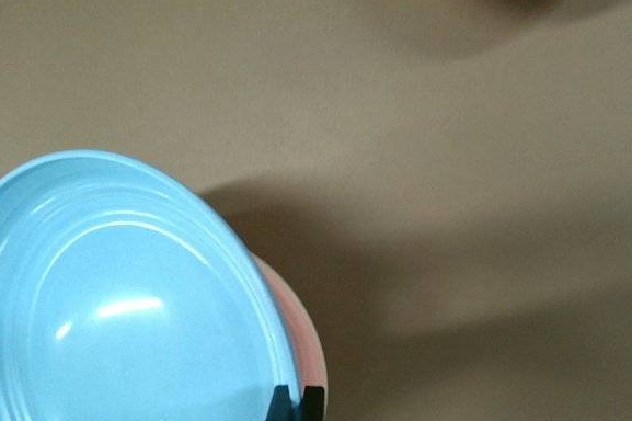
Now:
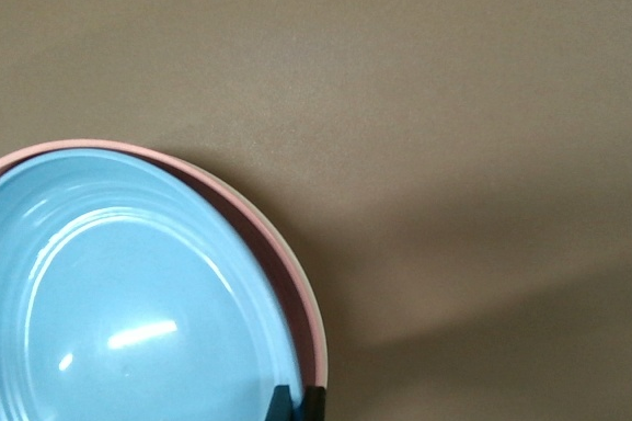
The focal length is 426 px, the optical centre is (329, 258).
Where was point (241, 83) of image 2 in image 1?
[278, 185]
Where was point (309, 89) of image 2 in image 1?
[328, 195]
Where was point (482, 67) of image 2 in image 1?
[455, 194]
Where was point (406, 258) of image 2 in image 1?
[389, 324]
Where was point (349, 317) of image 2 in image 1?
[343, 363]
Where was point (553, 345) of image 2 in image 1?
[494, 400]
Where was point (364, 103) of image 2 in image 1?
[367, 209]
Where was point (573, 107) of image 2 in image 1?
[518, 229]
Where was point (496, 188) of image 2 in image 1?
[459, 280]
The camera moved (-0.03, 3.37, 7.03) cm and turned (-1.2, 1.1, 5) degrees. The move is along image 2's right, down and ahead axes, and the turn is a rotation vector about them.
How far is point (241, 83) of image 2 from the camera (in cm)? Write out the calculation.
Match in image 1: (278, 185)
Lens distortion: small
Corrected for the turn = (278, 185) rotated by (1.2, -1.1, -5) degrees = (263, 181)
Disparity in y = 181 - 83 = 98 px
Pixels from centre = 181 - 258 = -77 px
Depth = (focal length · move down - pixels from centre · move ahead) / disparity = (426 · 3.37 - (-77) · 7.03) / 98 = (1435.62 - (-541.31)) / 98 = 1976.93 / 98 = 20.2 cm
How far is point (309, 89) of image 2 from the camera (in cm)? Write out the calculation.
Match in image 1: (328, 195)
Lens distortion: small
Corrected for the turn = (328, 195) rotated by (1.2, -1.1, -5) degrees = (314, 187)
Disparity in y = 187 - 89 = 98 px
Pixels from centre = 187 - 258 = -71 px
Depth = (focal length · move down - pixels from centre · move ahead) / disparity = (426 · 3.37 - (-71) · 7.03) / 98 = (1435.62 - (-499.13)) / 98 = 1934.75 / 98 = 19.7 cm
